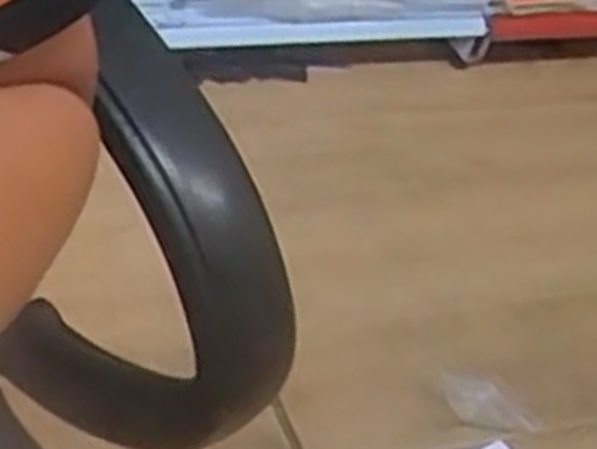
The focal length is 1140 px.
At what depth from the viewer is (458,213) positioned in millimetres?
1669

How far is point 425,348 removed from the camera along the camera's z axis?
55.11 inches

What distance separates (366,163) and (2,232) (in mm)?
1375

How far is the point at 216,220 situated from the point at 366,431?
0.813 m

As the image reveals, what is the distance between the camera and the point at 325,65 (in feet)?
5.786

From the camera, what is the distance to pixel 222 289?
0.495m

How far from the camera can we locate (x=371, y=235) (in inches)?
61.73

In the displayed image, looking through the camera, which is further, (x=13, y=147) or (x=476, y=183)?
(x=476, y=183)

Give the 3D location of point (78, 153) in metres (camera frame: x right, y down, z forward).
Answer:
(-0.071, -0.023, 0.363)

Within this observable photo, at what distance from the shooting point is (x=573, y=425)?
133.3 cm

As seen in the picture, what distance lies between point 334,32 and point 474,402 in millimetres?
669

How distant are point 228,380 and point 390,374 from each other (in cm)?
87.8

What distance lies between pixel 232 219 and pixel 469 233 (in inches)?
45.76

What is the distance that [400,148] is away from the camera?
1.744 meters

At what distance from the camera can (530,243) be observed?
163.7 cm

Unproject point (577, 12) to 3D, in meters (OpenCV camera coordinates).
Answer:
(0.453, -0.347, 1.892)

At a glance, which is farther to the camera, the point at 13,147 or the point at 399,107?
the point at 399,107

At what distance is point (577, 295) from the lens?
62.46 inches

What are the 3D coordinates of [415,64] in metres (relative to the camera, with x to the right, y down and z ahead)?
(0.190, -0.263, 1.883)

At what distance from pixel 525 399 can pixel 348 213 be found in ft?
1.223
